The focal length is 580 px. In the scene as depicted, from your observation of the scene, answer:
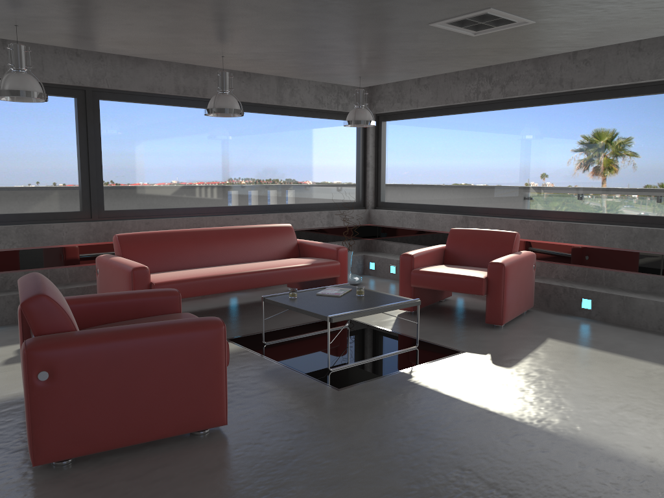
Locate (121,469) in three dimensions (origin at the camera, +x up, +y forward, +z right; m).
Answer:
(-1.12, 2.94, -1.07)

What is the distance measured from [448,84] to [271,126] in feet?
8.16

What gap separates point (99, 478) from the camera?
9.34 ft

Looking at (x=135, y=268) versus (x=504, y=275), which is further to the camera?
(x=504, y=275)

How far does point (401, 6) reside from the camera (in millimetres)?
3939

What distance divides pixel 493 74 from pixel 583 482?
558cm

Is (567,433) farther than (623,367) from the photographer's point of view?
No

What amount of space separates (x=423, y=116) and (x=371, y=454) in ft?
20.1

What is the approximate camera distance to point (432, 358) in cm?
473

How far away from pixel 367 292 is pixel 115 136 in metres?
3.60

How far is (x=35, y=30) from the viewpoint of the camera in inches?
182

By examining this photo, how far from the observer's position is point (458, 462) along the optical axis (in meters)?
3.02

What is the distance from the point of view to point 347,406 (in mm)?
3748

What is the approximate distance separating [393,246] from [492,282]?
3.27 meters

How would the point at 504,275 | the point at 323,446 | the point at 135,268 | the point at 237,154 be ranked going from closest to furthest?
1. the point at 323,446
2. the point at 135,268
3. the point at 504,275
4. the point at 237,154

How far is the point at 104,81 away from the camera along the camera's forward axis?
6417mm

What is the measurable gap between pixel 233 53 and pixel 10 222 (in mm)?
2957

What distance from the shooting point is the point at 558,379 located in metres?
4.27

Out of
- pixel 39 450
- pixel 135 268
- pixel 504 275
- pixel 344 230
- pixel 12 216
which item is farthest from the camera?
pixel 344 230

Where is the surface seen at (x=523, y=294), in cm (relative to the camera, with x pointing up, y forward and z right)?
(-47, 605, 201)

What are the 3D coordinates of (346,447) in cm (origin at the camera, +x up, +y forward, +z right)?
(-110, 318, 8)

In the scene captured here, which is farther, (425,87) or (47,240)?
(425,87)

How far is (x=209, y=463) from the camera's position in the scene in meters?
3.00
